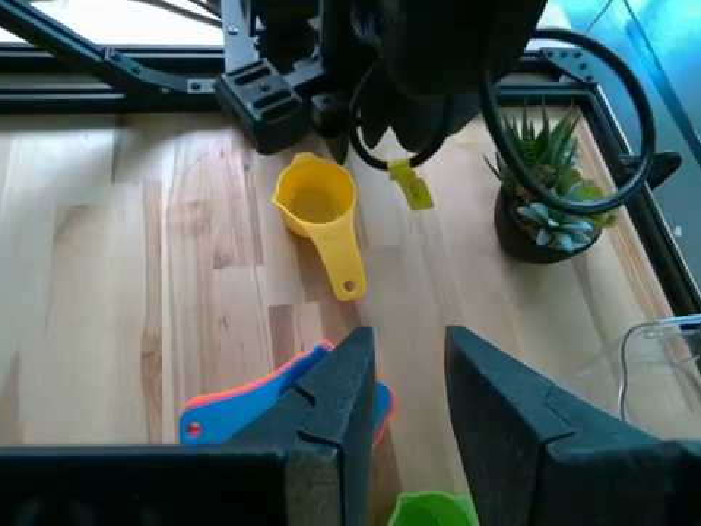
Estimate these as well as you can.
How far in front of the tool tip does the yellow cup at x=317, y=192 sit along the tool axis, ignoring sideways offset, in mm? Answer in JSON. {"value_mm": 362}
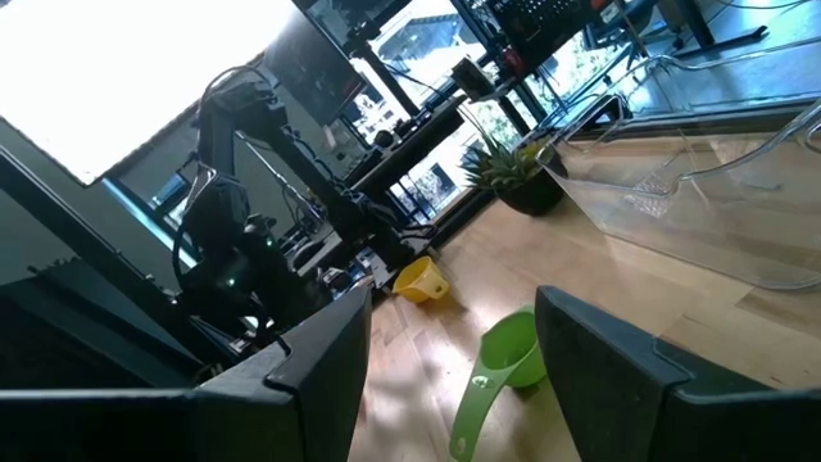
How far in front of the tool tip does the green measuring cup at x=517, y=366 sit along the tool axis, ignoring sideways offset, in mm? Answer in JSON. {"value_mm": 172}
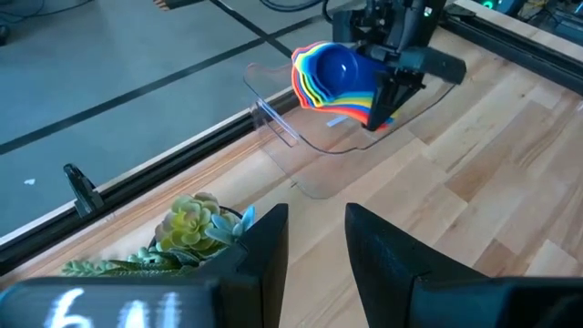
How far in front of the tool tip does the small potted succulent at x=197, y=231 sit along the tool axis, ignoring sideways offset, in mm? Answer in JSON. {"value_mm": 123}
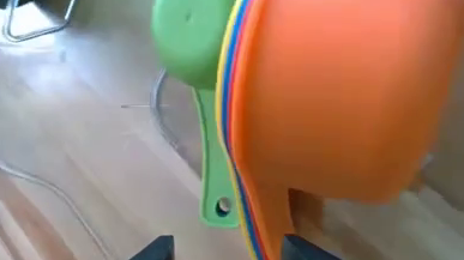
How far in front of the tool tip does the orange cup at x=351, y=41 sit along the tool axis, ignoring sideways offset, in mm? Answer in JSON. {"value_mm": 7}
